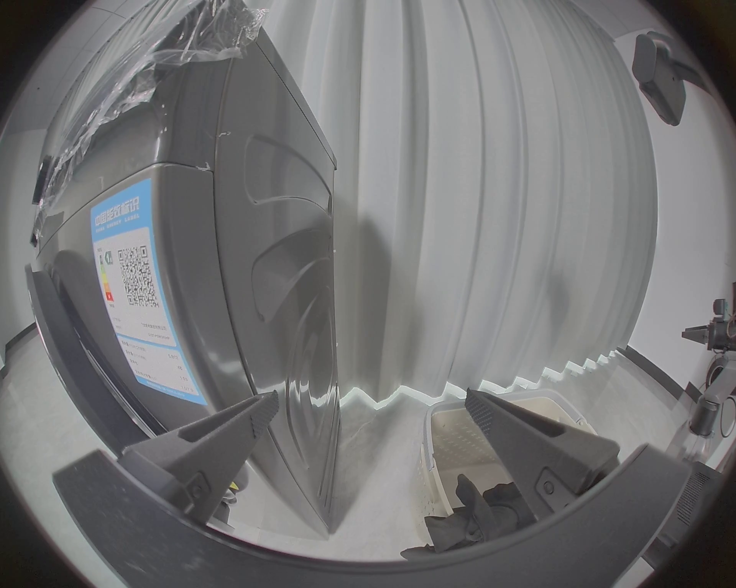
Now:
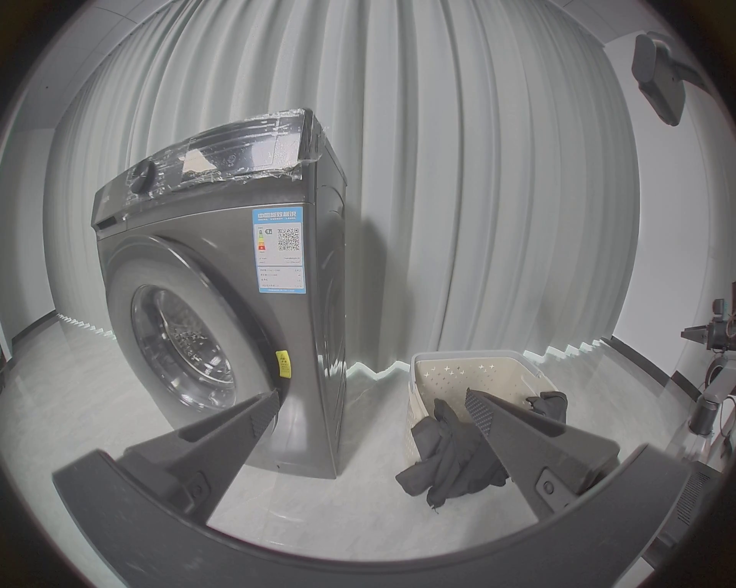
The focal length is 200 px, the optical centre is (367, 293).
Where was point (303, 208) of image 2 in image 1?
[151, 183]
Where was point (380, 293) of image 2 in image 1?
[381, 311]
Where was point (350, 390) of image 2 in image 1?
[346, 424]
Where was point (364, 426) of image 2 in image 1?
[363, 472]
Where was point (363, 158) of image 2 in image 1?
[360, 139]
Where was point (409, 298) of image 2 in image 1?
[417, 315]
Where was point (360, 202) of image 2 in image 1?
[357, 197]
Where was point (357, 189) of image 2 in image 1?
[352, 178]
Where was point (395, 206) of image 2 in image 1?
[402, 200]
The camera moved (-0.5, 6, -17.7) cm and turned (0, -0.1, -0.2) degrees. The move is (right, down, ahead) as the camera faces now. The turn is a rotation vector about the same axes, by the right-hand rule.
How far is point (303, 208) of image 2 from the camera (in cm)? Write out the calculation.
Match in image 1: (151, 183)
Lens distortion: too large to triangulate
Depth by eye ≈ 22.2 cm
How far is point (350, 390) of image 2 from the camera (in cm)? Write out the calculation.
Match in image 1: (346, 424)
Lens distortion: too large to triangulate
Depth by eye ≈ 85.5 cm
